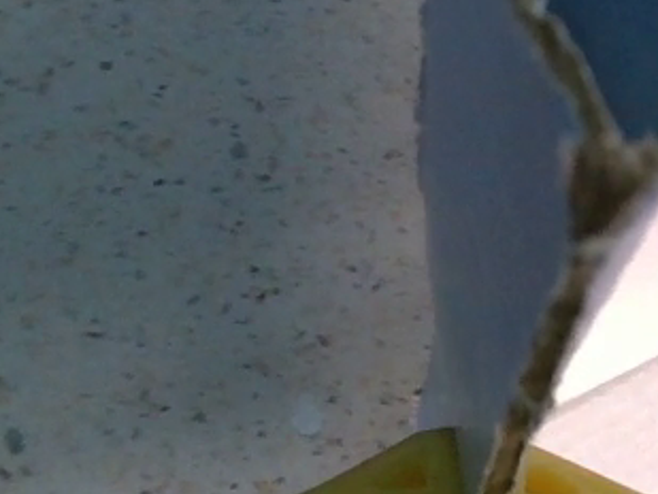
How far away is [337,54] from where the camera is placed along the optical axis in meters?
0.243

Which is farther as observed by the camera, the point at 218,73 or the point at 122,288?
the point at 218,73

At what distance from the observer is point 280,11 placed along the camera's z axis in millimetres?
241

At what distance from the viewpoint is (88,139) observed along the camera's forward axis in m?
0.213

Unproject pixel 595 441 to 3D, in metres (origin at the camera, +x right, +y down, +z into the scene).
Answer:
(0.052, 0.038, 0.158)

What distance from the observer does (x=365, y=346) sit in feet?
0.726

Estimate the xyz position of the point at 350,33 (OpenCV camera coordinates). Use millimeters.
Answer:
(6, -64, 247)

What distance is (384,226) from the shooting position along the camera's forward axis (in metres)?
0.232

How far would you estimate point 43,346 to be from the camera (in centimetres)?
19.7

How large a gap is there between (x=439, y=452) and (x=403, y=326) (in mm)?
140

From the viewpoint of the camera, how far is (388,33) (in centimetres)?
25.2

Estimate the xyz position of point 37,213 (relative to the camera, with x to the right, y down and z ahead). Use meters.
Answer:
(-0.066, -0.008, 0.204)

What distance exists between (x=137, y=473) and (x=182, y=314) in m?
0.037

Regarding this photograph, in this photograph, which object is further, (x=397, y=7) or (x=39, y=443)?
(x=397, y=7)

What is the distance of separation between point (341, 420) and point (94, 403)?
0.189 ft

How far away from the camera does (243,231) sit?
0.219 metres

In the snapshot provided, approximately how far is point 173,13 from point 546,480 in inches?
7.23

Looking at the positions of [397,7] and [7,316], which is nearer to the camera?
[7,316]

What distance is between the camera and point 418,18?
0.844ft

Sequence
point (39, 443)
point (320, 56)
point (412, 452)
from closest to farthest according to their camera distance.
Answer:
point (412, 452)
point (39, 443)
point (320, 56)

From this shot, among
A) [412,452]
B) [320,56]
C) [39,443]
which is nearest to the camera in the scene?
[412,452]

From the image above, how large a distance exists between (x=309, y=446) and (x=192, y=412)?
29 mm

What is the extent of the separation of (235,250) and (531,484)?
0.145m
